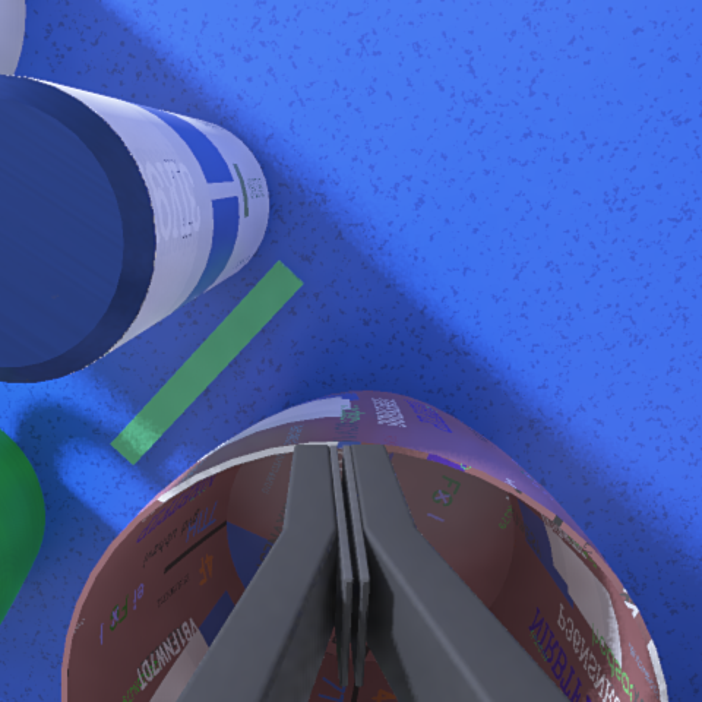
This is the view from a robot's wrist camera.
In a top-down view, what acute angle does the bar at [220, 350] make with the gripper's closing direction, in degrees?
around 48°
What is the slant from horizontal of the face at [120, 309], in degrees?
around 45°
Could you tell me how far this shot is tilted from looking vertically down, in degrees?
around 13°
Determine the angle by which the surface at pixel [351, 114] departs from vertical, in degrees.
around 90°
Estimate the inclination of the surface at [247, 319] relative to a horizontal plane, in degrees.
around 0°
